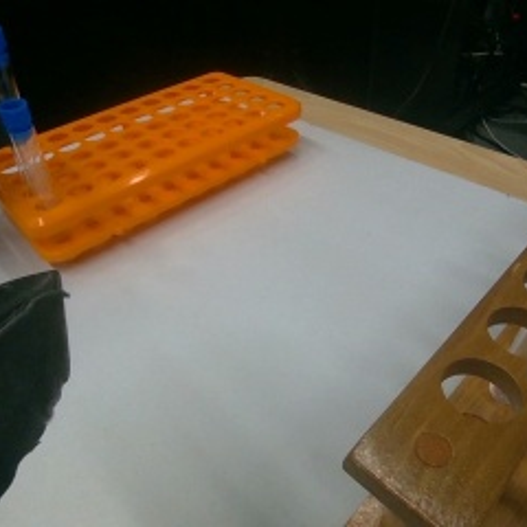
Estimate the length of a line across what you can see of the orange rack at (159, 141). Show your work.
Physical span ≈ 24.3 cm
Edge pixels: (10, 216), (297, 101)
Span in pixels = sqrt((297 - 10)^2 + (216 - 101)^2) = 309 px
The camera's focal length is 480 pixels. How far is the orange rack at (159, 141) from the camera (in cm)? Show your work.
Depth = focal length * physical span / span in pixels = 480 * 24.3 / 309 = 37.7 cm
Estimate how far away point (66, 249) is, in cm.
31.8
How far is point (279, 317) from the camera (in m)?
0.28
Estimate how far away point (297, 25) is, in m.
1.46
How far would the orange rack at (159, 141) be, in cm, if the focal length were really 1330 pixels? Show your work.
Depth = focal length * physical span / span in pixels = 1330 * 24.3 / 309 = 104.6 cm
